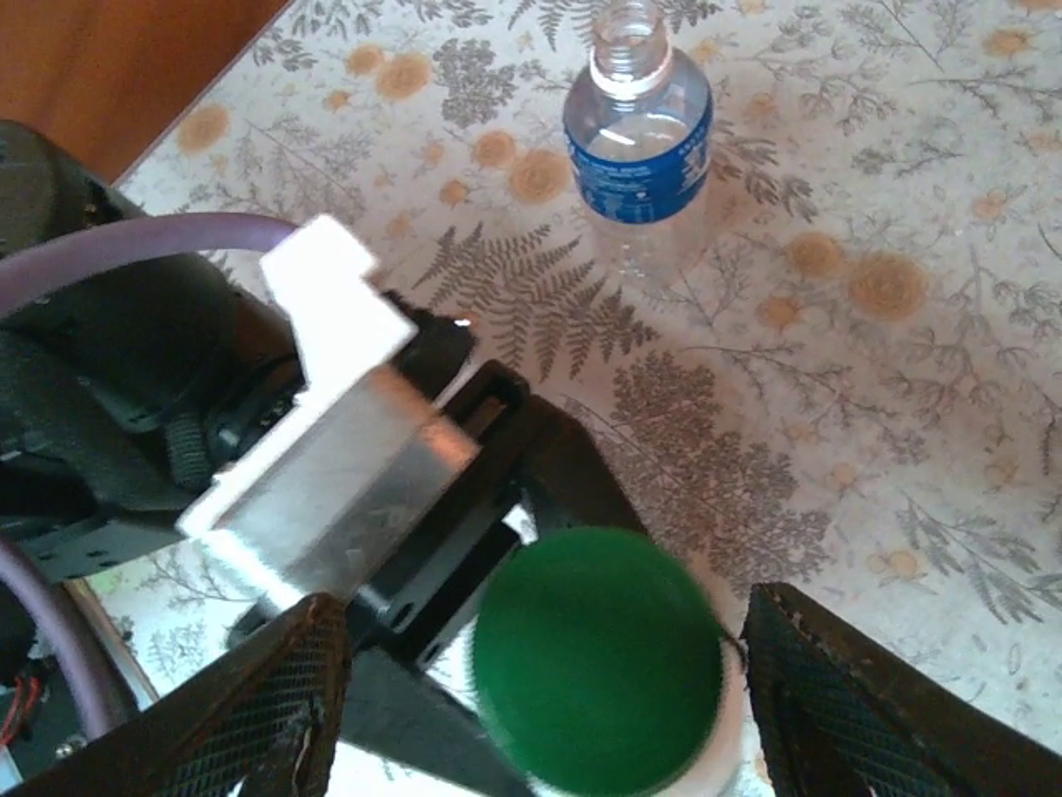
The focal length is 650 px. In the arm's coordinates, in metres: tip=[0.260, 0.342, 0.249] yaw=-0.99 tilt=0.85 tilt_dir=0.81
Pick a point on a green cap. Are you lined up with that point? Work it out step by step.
Green cap: at (594, 664)
Spot straight below the gripper: (548, 621)
Gap right in the picture ≈ 0.006 m
Gap up in the picture ≈ -0.007 m
Picture right, in the arm's axes = (cos(yaw), sin(yaw)) = (cos(-0.99), sin(-0.99)) = (0.549, -0.836)
Picture up, in the arm's axes = (-sin(yaw), cos(yaw)) = (0.836, 0.549)
Move = gap right × picture right + gap up × picture up = 0.006 × (0.549, -0.836) + (-0.007) × (0.836, 0.549) = (-0.003, -0.009) m
New position = tip + move = (0.260, 0.342) + (-0.003, -0.009) = (0.257, 0.333) m
Distance to move = √((-0.003)² + (-0.009)²) = 0.009 m
Lined up (within 0.02 m)? 0.009 < 0.02, so yes
